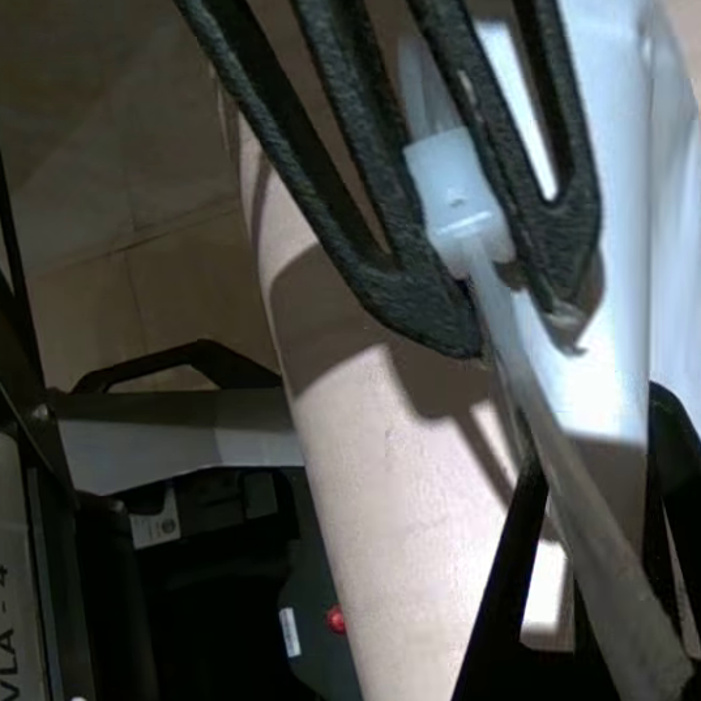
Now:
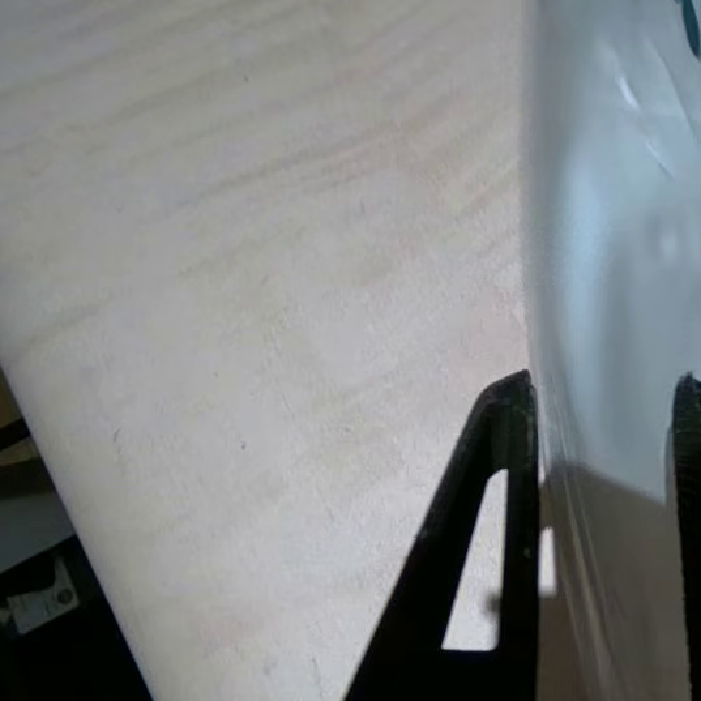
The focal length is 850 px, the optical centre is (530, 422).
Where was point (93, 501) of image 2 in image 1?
[353, 488]
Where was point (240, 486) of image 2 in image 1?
[496, 506]
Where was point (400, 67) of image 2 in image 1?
out of view
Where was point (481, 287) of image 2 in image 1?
out of view
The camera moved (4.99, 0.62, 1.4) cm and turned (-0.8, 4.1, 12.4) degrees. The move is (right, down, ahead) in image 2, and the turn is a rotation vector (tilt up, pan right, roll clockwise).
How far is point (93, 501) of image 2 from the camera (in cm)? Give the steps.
In image 1: (353, 488)
Lens distortion: small
With the camera's turn undone = (353, 488) rotated by (0.8, -4.1, -12.4) degrees = (307, 521)
Shift in x = 307 − 93 = 214 px
Pixels from centre = 307 − 530 = -223 px
Depth = (focal length × move right − pixels from centre × move ahead) ÷ shift = (850 × 4.99 − (-223) × 1.4) ÷ 214 = (4241.5 − (-312.2)) ÷ 214 = 4553.7 ÷ 214 = 21.3 cm
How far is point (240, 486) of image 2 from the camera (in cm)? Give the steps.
In image 1: (496, 506)
Lens distortion: small
With the camera's turn undone = (496, 506) rotated by (0.8, -4.1, -12.4) degrees = (453, 506)
Shift in x = 453 − 240 = 213 px
Pixels from centre = 453 − 530 = -77 px
Depth = (focal length × move right − pixels from centre × move ahead) ÷ shift = (850 × 4.99 − (-77) × 1.4) ÷ 213 = (4241.5 − (-107.8)) ÷ 213 = 4349.3 ÷ 213 = 20.4 cm
